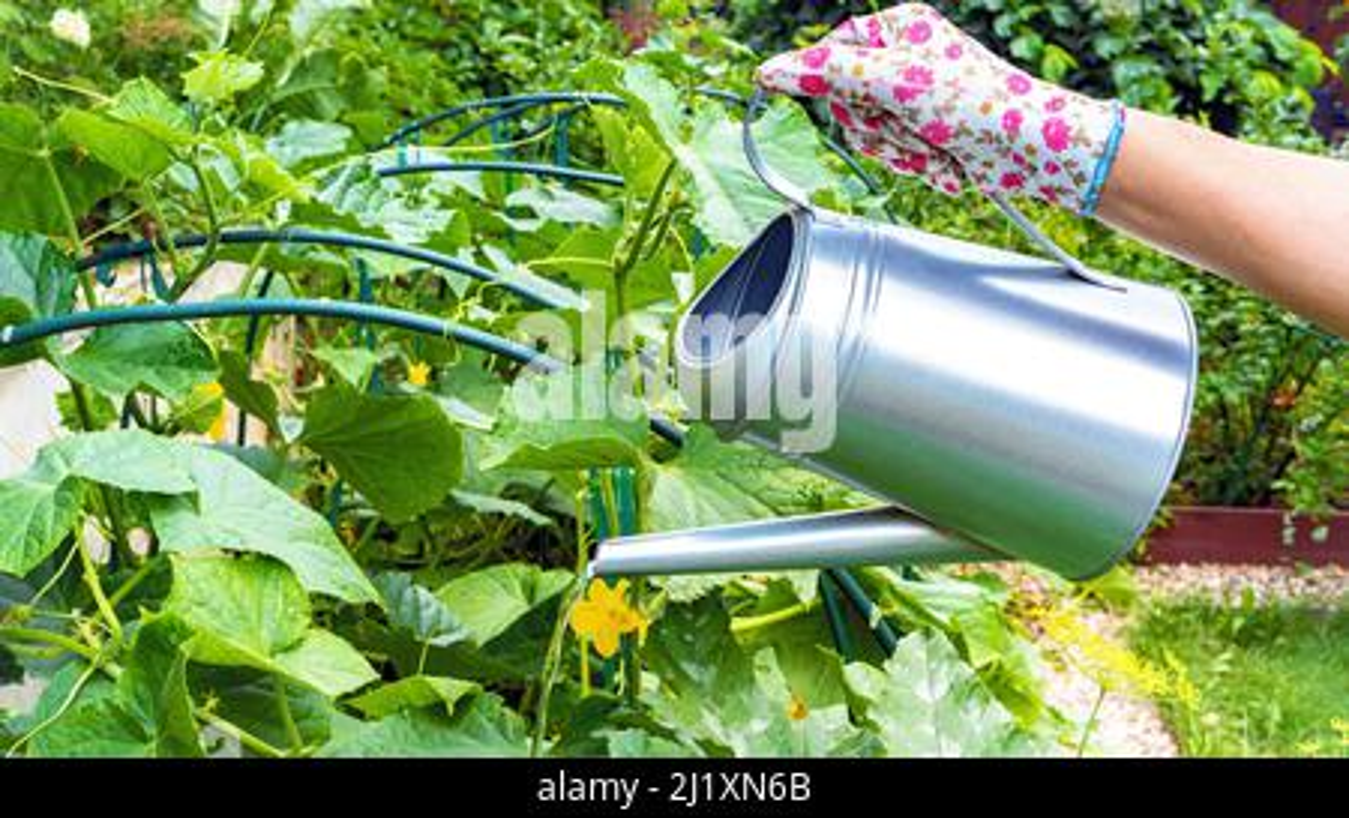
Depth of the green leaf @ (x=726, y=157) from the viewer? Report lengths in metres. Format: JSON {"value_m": 1.69}
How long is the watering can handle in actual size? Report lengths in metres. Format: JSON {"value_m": 0.20}
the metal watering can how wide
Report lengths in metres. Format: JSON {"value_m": 0.15}
